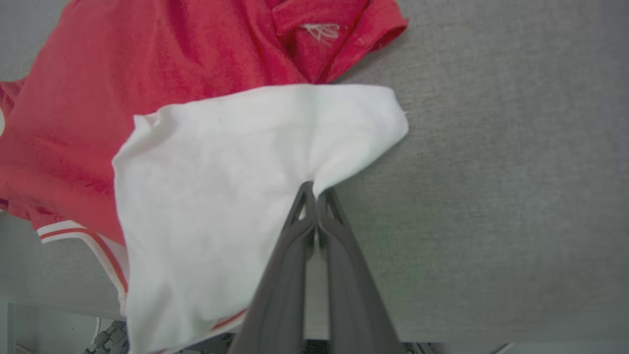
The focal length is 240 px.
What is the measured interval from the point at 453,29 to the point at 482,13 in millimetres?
18

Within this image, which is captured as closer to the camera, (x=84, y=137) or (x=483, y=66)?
(x=483, y=66)

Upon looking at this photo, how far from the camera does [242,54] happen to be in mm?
146

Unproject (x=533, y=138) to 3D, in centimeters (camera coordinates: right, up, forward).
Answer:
(11.0, 1.8, 11.5)

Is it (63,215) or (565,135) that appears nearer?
(565,135)

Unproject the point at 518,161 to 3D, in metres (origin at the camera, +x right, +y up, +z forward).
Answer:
(0.102, 0.006, 0.116)

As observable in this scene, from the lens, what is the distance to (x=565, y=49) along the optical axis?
11.5cm

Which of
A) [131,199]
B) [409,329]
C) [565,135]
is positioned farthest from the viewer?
[131,199]

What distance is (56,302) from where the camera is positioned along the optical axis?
0.721ft

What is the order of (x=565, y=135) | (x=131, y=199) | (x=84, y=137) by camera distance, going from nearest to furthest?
(x=565, y=135) < (x=131, y=199) < (x=84, y=137)

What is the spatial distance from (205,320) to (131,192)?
9.8 centimetres

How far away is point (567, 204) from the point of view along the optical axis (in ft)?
0.360

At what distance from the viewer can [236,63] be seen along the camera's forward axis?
14.9cm

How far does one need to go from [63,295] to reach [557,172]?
391 mm

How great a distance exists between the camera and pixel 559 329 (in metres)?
0.117

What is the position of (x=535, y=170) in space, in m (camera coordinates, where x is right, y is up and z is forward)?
(0.110, 0.001, 0.114)

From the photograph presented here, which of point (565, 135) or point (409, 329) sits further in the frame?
point (409, 329)

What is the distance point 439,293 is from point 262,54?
0.565ft

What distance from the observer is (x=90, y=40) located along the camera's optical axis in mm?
176

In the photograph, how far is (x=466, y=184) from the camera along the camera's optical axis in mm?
122

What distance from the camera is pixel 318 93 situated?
0.445 ft

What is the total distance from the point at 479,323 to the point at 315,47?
178 millimetres

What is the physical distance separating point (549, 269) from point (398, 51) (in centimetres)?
13.9
